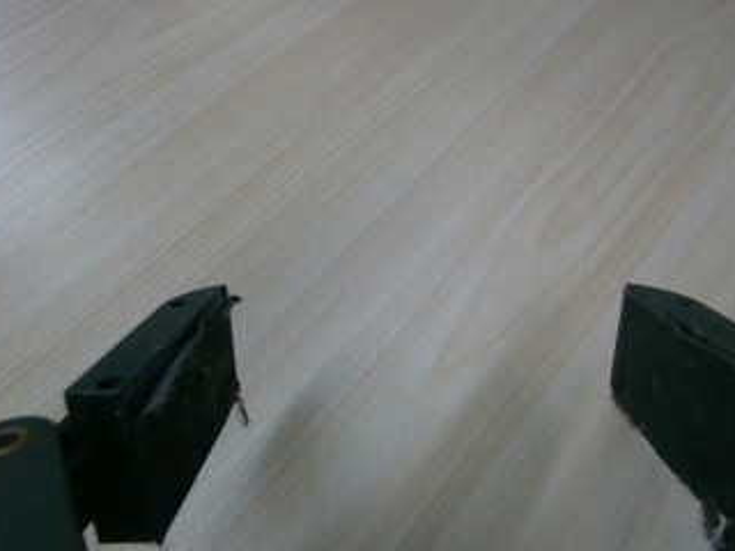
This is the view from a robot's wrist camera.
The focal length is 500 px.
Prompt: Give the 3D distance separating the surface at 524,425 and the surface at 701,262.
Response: 7.3 cm

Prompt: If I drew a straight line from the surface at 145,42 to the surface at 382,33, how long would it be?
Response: 10.3 cm

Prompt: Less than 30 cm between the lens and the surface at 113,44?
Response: yep

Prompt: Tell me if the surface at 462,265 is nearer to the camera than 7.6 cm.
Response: nope

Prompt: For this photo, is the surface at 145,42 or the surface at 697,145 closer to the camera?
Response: the surface at 697,145

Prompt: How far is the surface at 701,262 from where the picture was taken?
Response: 13.9 cm

